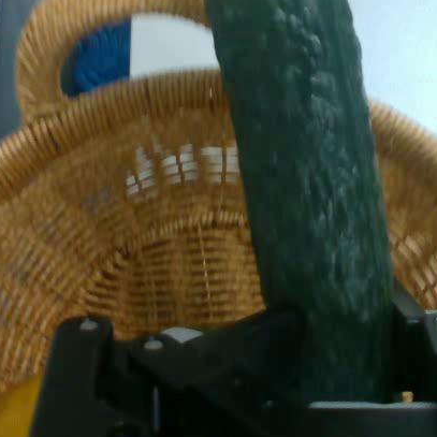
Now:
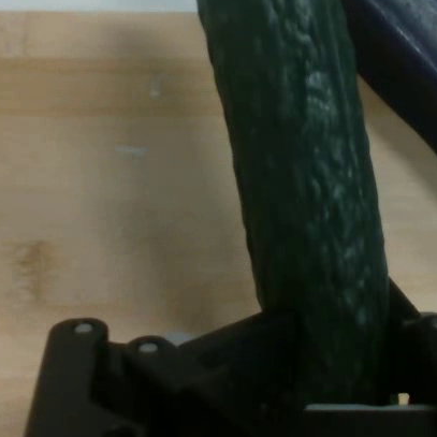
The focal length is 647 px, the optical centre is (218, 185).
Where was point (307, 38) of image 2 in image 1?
moved
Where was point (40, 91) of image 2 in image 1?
out of view
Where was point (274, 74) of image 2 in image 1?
moved
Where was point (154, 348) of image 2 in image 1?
on the gripper
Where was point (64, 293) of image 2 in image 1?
out of view
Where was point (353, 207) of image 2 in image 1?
moved
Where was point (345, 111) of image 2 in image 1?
moved
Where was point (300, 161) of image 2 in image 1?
moved
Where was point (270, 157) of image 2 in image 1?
moved
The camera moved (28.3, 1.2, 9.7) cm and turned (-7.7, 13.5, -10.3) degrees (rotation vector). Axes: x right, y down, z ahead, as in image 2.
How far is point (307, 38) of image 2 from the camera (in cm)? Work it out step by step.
Same point in image 1: it moved, so can't triangulate
Depth ≈ 14.4 cm
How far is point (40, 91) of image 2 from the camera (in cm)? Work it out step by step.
Same point in image 1: out of view, so can't triangulate
Depth ≈ 24.1 cm
